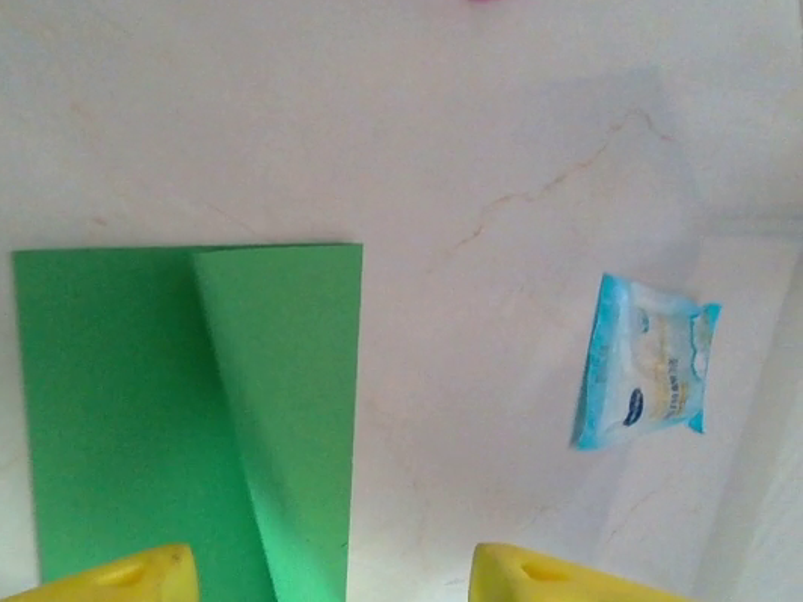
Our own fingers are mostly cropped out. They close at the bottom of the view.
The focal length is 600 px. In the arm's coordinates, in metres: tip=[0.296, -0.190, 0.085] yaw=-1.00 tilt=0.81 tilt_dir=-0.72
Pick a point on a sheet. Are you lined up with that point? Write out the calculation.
Sheet: at (172, 415)
Going straight down, the gripper lands at: (128, 453)
Gap right in the image ~ 0.012 m
Gap up in the image ~ 0.006 m
Image right, in the arm's axes = (cos(yaw), sin(yaw)) = (cos(-1.00), sin(-1.00)) = (0.540, -0.841)
Image up, in the arm's axes = (-sin(yaw), cos(yaw)) = (0.841, 0.540)
Move = gap right * image right + gap up * image up = 0.012 * (0.540, -0.841) + 0.006 * (0.841, 0.540) = (0.012, -0.007) m
Target = tip + move = (0.296, -0.190) + (0.012, -0.007) = (0.308, -0.197) m
Distance to move = sqrt(0.012**2 + (-0.007)**2) = 0.014 m
Lined up (within 0.02 m)? 0.014 < 0.02, so yes
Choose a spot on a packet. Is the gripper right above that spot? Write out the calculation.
Packet: at (643, 362)
Going straight down, the gripper lands at: (128, 453)
Gap right in the image ~ 0.300 m
Gap up in the image ~ -0.034 m, ignoring height (the point only appears above the landing spot because of the viewpoint)
Image right, in the arm's axes = (cos(yaw), sin(yaw)) = (cos(-1.00), sin(-1.00)) = (0.540, -0.841)
Image up, in the arm's axes = (-sin(yaw), cos(yaw)) = (0.841, 0.540)
Move = gap right * image right + gap up * image up = 0.300 * (0.540, -0.841) + (-0.034) * (0.841, 0.540) = (0.133, -0.271) m
Target = tip + move = (0.296, -0.190) + (0.133, -0.271) = (0.429, -0.461) m
Distance to move = sqrt(0.133**2 + (-0.271)**2) = 0.302 m
Lined up (within 0.02 m)? 0.302 >= 0.02, so no
